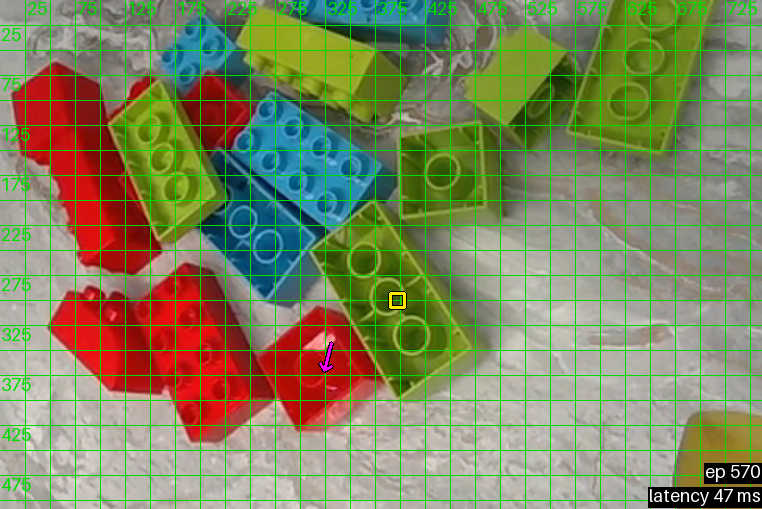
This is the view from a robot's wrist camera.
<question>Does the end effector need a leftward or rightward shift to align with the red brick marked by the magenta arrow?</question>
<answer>Right.</answer>
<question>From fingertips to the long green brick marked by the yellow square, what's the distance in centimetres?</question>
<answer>18.8cm.</answer>
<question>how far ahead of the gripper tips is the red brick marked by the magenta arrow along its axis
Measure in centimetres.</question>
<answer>14.9cm.</answer>
